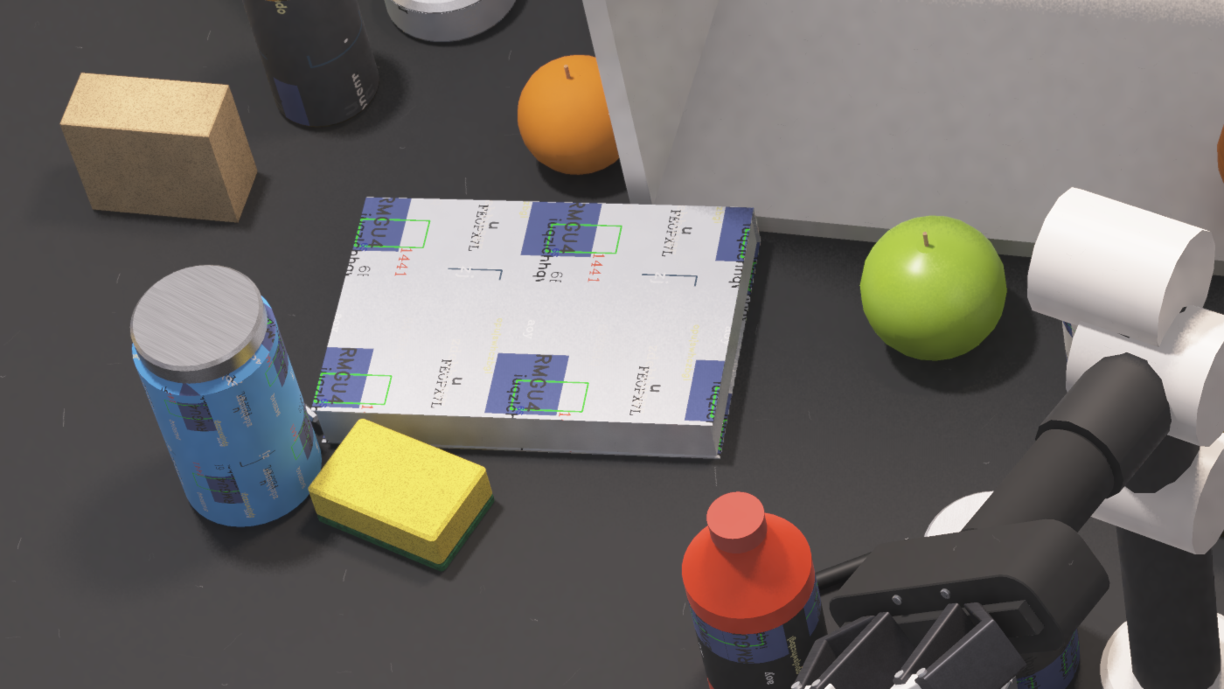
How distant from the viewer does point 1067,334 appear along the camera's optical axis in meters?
2.391

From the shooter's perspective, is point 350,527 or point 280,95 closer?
point 350,527

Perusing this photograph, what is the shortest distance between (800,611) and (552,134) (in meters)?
0.411

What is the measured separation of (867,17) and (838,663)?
0.789 m

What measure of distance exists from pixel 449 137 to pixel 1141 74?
41.9cm

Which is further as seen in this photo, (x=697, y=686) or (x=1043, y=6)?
(x=1043, y=6)

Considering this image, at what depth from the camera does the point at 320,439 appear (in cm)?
250.6

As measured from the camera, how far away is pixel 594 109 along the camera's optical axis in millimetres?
2554

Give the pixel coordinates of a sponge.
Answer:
(401,494)

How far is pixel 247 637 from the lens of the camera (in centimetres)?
242.5

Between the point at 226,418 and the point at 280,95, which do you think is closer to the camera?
the point at 226,418

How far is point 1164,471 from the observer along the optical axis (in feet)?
6.908

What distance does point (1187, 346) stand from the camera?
1.978 meters

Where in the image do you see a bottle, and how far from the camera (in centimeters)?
(752, 595), 225.4 centimeters

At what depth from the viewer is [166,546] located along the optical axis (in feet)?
8.119

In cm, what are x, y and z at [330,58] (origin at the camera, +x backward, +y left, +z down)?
(-261.1, 16.9, -17.2)

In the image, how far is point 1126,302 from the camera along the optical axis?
1.975 meters

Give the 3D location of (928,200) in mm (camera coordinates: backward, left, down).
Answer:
(-2529, -184, -84)

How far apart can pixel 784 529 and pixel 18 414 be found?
525 mm
